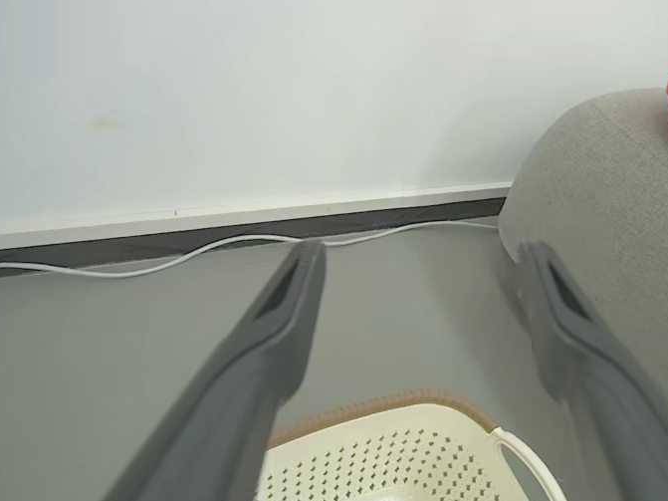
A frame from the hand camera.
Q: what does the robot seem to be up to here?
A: possibly reaching toward a basket
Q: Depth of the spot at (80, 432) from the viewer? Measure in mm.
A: Around 477 millimetres
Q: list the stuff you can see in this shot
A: cream basket, white cable, grey rounded seat or cushion, wall, grey floor, gripper fingers
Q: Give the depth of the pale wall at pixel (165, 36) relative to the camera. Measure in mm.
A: Around 466 millimetres
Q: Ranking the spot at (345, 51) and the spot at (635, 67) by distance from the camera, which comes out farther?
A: The spot at (635, 67)
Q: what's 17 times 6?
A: 102
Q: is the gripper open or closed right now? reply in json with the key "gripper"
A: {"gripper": "open"}
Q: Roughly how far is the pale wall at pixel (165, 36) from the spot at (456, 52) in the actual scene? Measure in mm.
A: Around 323 millimetres
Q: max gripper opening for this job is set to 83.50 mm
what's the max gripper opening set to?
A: 83.50 mm
